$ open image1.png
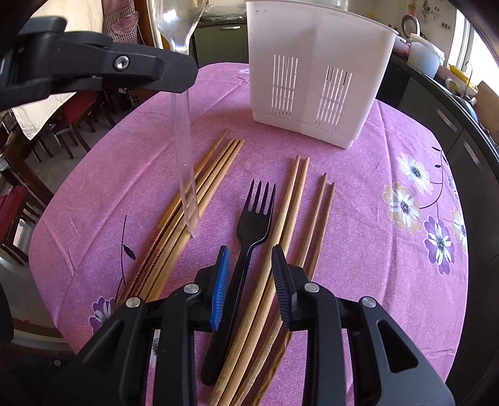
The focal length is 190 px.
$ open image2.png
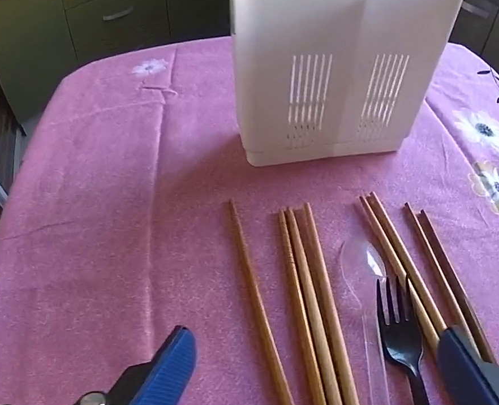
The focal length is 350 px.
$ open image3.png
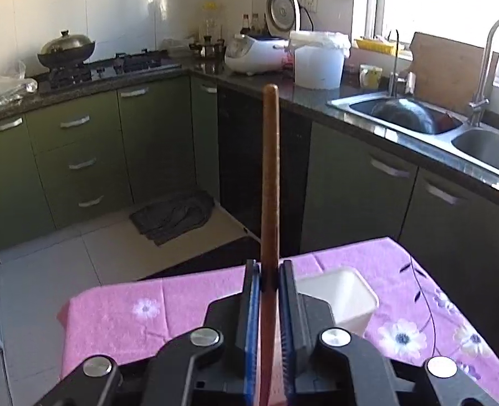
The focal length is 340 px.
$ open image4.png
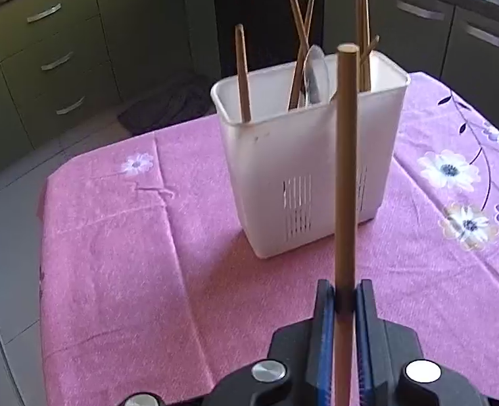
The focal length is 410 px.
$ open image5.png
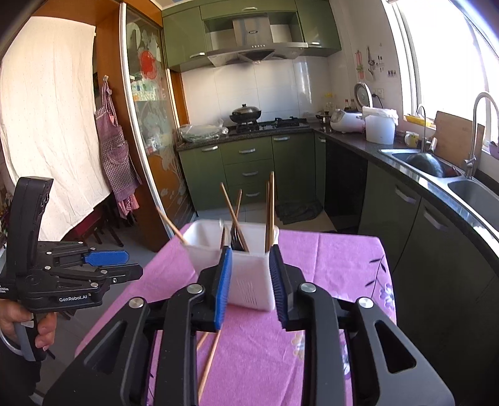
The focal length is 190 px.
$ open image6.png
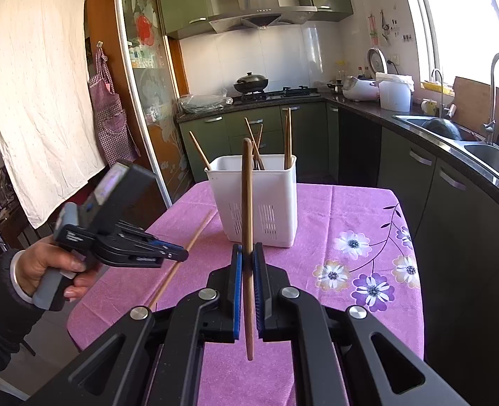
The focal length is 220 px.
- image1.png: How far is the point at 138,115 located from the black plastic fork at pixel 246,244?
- 11in
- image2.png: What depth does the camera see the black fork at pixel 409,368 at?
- 6in
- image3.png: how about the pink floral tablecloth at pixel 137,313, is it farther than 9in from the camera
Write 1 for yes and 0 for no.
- 1
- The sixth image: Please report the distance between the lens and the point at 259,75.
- 67in
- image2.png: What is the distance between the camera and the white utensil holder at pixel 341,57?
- 8in
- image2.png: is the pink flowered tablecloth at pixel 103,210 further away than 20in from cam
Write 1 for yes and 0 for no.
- 0
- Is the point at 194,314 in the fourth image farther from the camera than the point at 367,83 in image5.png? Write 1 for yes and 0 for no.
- 0
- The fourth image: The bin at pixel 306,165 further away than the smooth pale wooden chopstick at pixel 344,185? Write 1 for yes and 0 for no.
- 1
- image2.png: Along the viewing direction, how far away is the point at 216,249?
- 9in
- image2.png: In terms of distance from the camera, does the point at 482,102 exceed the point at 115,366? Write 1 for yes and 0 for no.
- 1
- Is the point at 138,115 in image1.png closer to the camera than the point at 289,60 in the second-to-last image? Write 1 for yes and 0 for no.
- 1
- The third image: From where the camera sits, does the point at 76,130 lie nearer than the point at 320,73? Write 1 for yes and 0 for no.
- 0
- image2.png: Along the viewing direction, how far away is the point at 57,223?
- 10in
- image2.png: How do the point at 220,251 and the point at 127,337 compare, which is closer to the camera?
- The point at 127,337
